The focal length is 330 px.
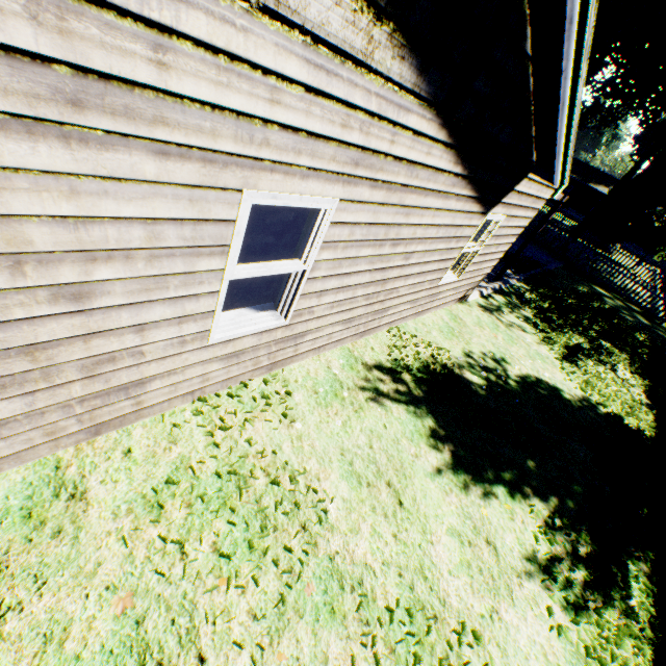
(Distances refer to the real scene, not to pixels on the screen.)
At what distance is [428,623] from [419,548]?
0.64 meters

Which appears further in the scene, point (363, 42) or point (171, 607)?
point (171, 607)

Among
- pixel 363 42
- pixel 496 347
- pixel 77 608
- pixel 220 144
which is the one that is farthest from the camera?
pixel 496 347

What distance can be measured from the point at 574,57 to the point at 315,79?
8.69 feet

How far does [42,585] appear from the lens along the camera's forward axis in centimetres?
239

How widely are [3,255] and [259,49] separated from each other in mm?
1768

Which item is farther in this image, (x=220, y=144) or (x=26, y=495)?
(x=26, y=495)

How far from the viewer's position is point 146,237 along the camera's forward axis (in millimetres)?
2176

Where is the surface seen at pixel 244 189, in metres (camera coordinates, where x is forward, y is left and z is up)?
(2.40, 0.64, 1.03)

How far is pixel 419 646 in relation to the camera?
3012 mm

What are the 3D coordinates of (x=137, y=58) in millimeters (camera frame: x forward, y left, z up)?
(1559, 913, 1283)

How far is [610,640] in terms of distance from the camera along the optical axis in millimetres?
3699

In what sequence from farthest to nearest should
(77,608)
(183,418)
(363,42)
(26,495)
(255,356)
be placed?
(255,356) > (183,418) > (26,495) > (77,608) > (363,42)

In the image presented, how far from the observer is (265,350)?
13.7ft

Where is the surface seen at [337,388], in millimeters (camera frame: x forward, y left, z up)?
(4973, -70, -831)

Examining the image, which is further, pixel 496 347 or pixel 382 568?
pixel 496 347

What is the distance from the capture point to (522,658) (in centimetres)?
328

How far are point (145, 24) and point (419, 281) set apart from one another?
5190mm

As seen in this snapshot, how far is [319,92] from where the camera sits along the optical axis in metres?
2.27

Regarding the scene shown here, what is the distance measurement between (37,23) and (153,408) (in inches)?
120

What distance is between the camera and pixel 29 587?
236 cm

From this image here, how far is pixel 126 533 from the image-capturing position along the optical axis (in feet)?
9.14

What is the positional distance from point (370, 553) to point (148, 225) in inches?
142
